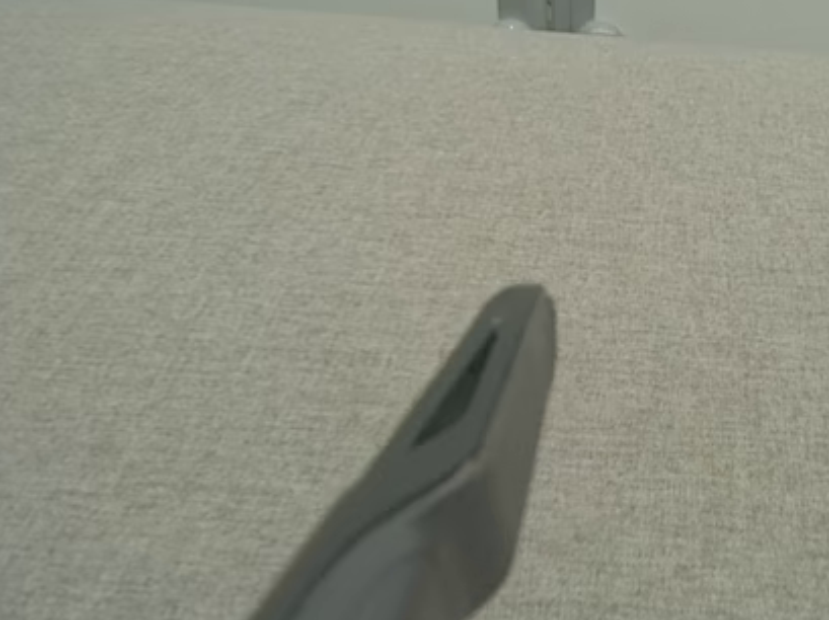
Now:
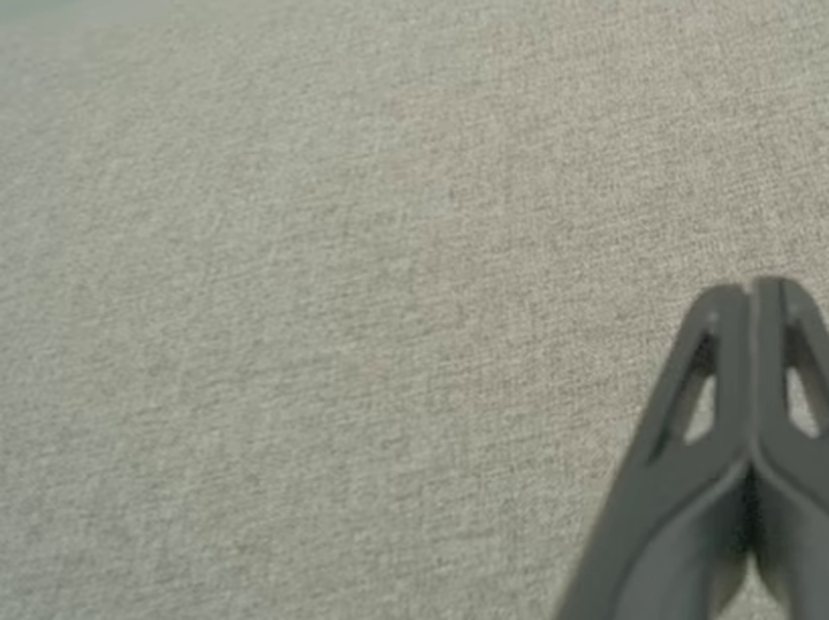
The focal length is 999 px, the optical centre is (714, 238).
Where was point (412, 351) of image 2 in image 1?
hidden
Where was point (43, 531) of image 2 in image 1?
out of view
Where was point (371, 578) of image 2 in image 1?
out of view
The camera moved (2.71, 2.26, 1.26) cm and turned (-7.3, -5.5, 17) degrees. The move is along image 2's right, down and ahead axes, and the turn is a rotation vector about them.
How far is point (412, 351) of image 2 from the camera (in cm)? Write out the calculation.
In image 1: hidden, so can't triangulate
Depth by eye ≈ 21.1 cm
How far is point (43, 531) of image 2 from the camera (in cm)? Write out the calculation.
In image 1: out of view, so can't triangulate
Depth by eye ≈ 19.7 cm
